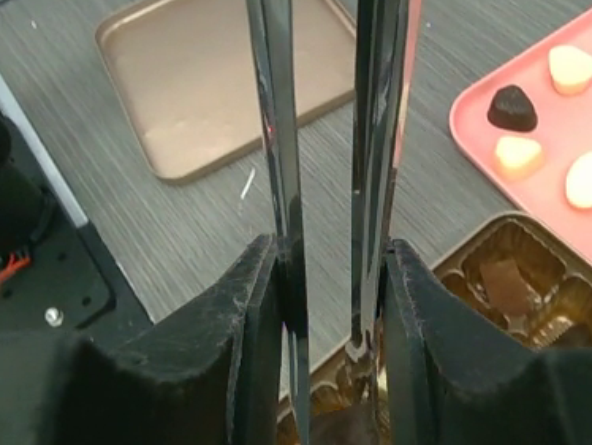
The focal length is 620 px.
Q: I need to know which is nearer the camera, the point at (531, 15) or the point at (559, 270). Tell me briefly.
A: Looks like the point at (559, 270).
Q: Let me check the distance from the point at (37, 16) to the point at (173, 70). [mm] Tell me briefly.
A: My estimate is 160 mm.
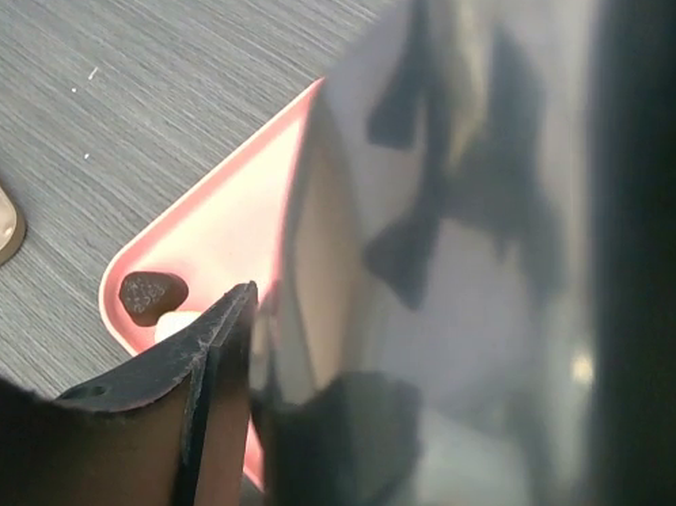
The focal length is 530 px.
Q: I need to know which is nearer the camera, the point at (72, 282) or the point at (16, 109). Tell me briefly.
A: Looks like the point at (72, 282).
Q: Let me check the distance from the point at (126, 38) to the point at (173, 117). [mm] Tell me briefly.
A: My estimate is 81 mm.
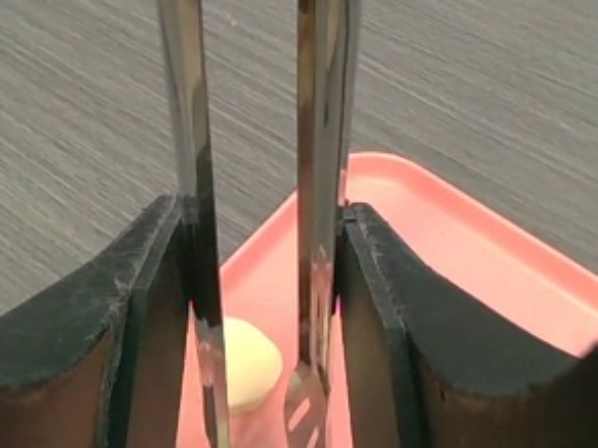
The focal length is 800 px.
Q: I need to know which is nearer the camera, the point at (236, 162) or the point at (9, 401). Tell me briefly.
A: Looks like the point at (9, 401).
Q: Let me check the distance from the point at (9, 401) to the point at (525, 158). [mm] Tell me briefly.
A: My estimate is 359 mm.
